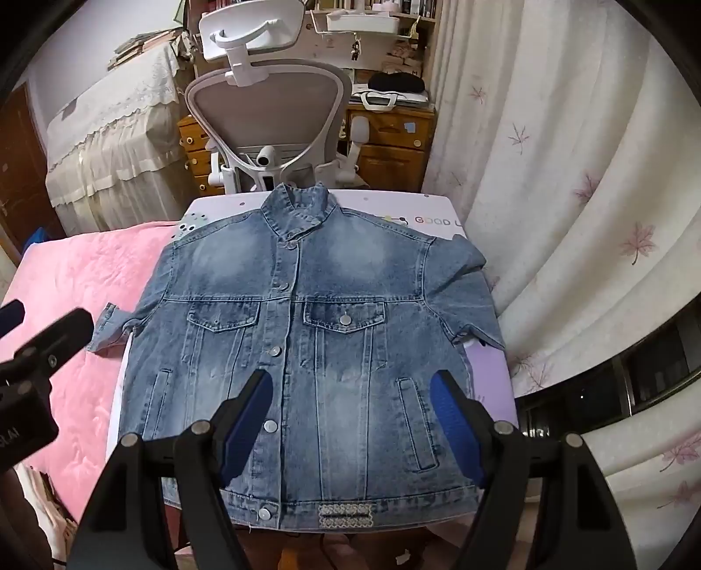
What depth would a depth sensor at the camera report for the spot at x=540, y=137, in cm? 31.5 cm.
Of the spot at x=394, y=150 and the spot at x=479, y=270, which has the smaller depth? The spot at x=479, y=270.
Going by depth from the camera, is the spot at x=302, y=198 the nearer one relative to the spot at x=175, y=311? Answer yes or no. No.
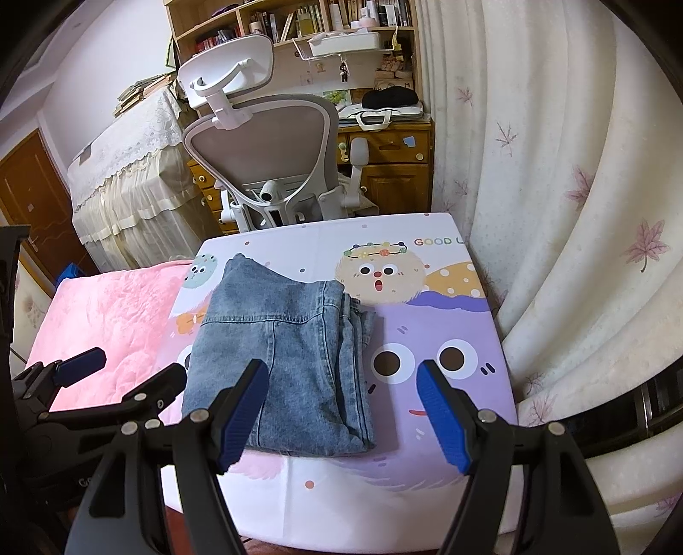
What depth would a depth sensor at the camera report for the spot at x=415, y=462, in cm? 28.4 cm.
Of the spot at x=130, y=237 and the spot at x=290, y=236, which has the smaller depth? The spot at x=290, y=236.
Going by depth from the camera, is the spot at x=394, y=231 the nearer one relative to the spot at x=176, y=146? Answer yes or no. Yes.
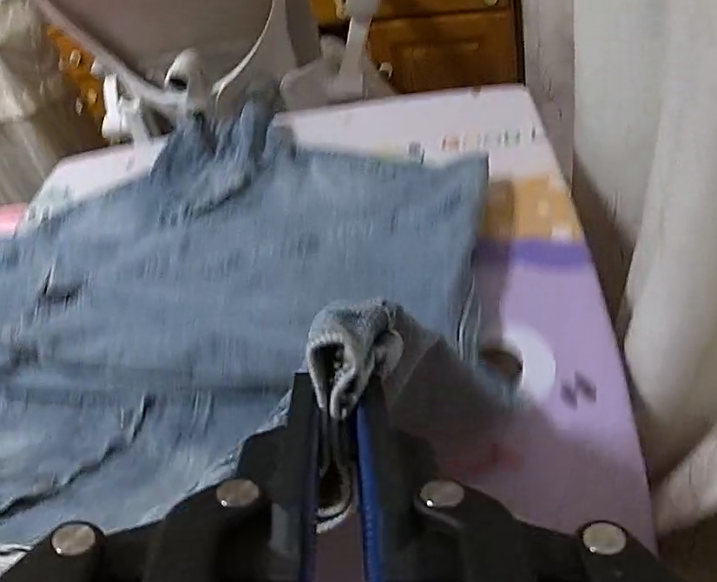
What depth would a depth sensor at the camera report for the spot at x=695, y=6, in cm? 19.4 cm.
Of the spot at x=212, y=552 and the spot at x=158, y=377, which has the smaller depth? The spot at x=212, y=552.
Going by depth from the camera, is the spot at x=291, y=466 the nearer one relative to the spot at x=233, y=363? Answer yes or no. Yes.
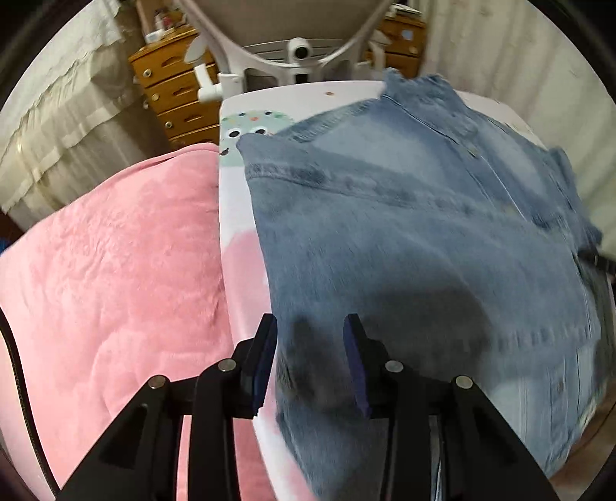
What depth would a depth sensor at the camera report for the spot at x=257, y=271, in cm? 18.9 cm.
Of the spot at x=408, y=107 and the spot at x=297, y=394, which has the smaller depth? The spot at x=297, y=394.
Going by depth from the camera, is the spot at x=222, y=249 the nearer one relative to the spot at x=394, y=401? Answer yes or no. No.
